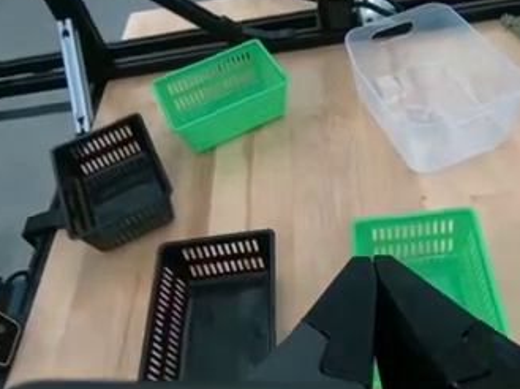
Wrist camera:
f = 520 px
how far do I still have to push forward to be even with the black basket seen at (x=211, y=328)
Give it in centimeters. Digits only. 30.2
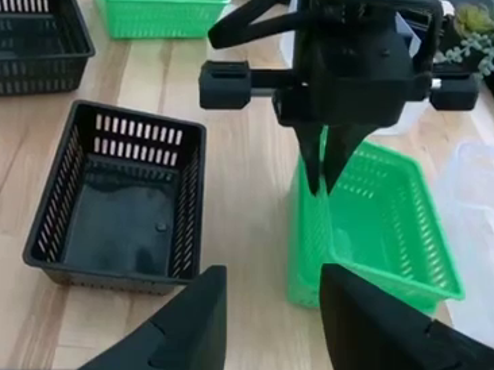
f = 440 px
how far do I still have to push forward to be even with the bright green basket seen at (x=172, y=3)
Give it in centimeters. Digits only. 42.4
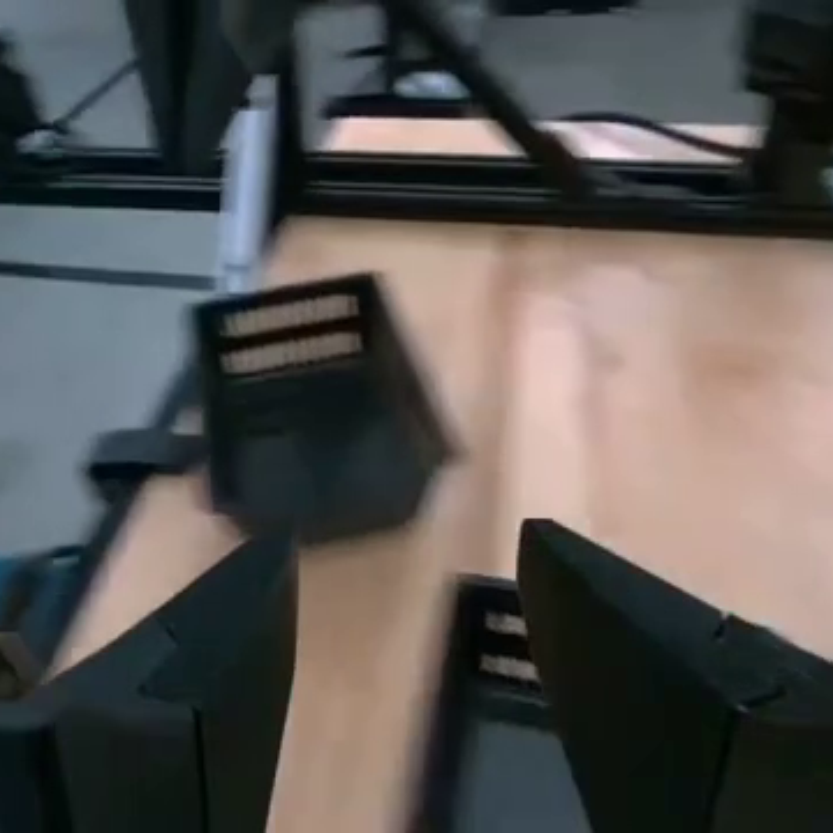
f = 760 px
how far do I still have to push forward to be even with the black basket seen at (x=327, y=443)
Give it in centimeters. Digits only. 27.7
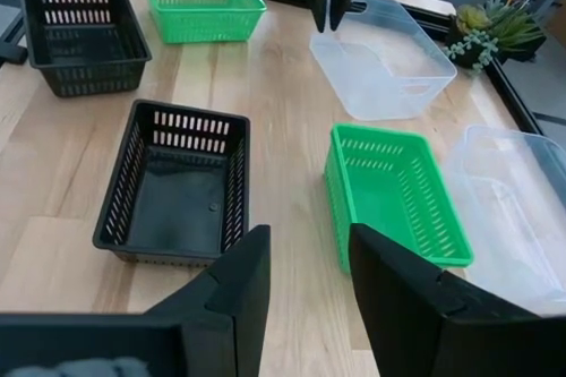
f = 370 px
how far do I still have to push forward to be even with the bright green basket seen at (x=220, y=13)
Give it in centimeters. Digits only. 41.1
